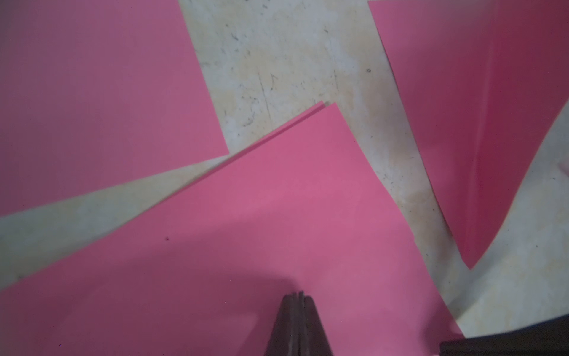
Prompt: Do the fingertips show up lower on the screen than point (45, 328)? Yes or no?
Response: no

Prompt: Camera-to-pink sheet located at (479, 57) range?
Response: 16.8 cm

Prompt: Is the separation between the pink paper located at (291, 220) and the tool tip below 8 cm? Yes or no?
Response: yes

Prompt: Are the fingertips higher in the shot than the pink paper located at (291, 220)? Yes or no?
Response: no

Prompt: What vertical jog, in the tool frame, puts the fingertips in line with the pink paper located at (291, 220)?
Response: up by 3.1 cm

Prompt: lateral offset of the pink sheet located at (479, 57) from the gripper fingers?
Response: right by 16.1 cm

